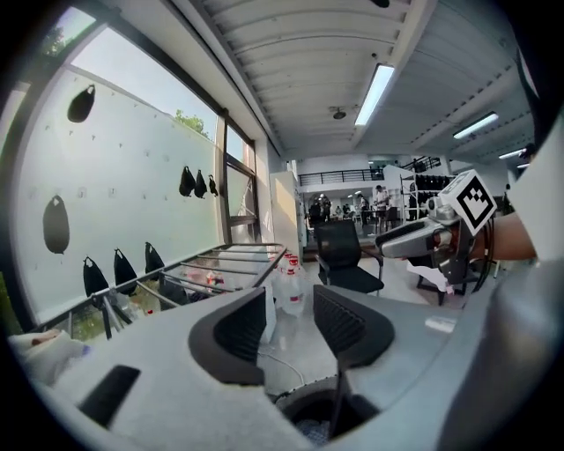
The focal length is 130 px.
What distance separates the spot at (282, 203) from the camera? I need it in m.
2.225m.
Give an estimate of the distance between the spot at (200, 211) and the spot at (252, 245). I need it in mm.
769mm.
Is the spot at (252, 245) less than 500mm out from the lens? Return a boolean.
False
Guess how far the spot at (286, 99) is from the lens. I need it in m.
1.593m.
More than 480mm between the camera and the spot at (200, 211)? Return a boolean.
True
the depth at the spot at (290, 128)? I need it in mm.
2387mm.
